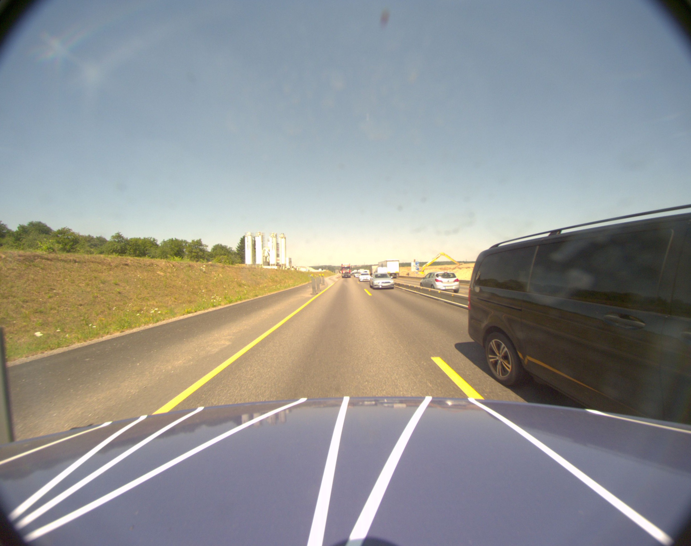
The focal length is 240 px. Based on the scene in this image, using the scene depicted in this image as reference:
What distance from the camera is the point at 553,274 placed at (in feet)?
8.09

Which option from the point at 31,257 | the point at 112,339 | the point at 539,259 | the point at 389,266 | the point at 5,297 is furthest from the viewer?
the point at 389,266

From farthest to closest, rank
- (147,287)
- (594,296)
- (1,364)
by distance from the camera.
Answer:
(147,287)
(1,364)
(594,296)

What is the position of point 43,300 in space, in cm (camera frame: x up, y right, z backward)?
(-92, -1151, -920)

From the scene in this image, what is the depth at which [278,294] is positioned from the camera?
68.3 feet

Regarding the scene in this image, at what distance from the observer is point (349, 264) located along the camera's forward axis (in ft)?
231

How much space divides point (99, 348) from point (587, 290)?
30.7 ft

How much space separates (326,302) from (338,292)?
5993 mm

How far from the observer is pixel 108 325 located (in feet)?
31.0

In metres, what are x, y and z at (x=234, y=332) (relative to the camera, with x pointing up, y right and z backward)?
(-1.70, -3.34, -7.25)

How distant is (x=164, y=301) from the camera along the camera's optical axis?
13888 millimetres

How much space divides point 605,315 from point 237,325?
8.72 meters

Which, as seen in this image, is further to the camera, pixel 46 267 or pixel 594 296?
pixel 46 267

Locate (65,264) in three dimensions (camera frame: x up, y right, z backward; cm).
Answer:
(56, -1353, -1168)

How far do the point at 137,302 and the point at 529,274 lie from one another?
1612cm

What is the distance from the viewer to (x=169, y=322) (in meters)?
9.94

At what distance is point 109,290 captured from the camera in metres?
11.9

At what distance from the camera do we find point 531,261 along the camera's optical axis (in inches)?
109

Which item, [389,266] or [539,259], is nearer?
[539,259]

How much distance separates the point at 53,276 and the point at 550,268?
1680cm

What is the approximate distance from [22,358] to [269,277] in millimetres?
31372

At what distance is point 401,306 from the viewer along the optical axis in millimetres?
11473

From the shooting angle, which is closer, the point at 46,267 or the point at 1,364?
the point at 1,364
